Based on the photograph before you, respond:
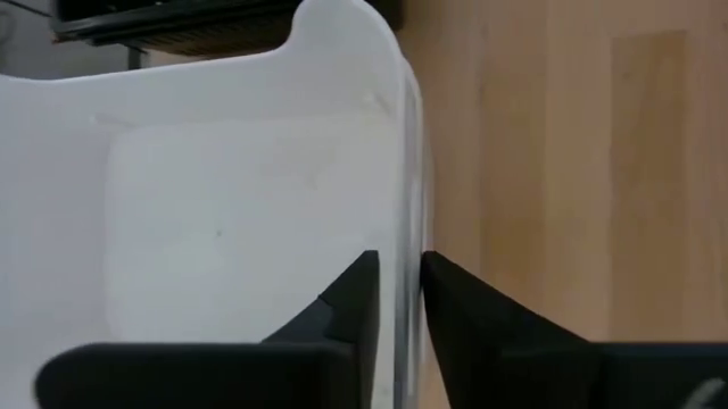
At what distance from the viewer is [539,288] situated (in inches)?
11.78

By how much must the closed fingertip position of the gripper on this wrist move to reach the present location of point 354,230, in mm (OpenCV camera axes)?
(-17, -8, 80)

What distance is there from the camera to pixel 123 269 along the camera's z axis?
0.23m

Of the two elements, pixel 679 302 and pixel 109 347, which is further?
pixel 679 302

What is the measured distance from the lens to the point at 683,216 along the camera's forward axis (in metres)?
0.27

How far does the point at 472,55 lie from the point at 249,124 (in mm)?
211

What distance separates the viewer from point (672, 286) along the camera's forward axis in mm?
272

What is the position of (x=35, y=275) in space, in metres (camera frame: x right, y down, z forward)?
(-0.195, 0.040, 0.214)

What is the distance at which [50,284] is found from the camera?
8.51 inches

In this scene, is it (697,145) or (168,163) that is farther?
(697,145)

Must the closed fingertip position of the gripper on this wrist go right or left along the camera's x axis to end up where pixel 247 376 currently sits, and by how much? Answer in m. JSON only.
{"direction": "left", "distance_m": 0.022}

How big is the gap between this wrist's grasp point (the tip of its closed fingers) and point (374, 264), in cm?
1.7

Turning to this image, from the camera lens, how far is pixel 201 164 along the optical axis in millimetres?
213

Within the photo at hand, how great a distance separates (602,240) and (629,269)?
2.9 centimetres

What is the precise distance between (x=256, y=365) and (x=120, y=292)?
0.24 metres

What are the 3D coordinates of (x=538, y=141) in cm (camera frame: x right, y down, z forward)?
(14.1, -5.5, 30.1)

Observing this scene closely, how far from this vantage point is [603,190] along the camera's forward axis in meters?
0.29

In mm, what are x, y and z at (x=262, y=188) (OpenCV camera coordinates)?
(-58, -11, 204)

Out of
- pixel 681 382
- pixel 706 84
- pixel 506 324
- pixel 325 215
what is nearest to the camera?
pixel 681 382

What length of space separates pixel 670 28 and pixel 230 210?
1.124 ft

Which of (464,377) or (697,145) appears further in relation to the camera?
(697,145)

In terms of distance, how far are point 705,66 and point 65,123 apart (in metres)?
0.43

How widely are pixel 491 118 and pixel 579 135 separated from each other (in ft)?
0.23

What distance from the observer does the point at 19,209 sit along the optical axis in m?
0.21

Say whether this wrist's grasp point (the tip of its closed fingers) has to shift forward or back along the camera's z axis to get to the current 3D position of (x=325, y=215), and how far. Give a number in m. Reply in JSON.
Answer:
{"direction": "forward", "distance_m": 0.084}

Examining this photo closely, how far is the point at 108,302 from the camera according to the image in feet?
0.73

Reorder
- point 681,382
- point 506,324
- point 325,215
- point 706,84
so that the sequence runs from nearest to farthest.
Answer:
point 681,382
point 506,324
point 325,215
point 706,84
